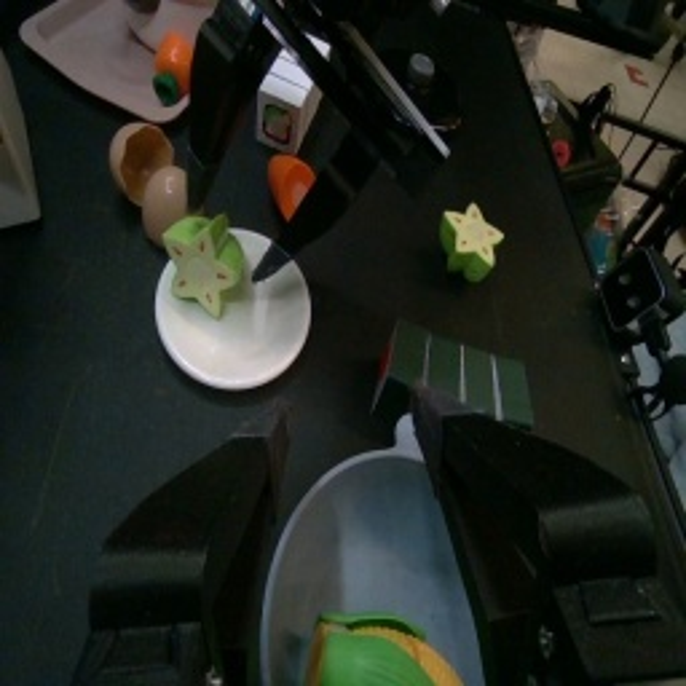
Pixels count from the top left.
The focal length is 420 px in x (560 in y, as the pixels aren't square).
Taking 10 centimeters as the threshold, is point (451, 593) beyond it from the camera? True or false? True
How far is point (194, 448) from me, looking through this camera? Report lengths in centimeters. Close to 27.2 centimeters.
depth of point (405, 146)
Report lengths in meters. Somewhere near 0.194 meters.
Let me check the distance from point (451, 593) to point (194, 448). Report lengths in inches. 6.7 inches
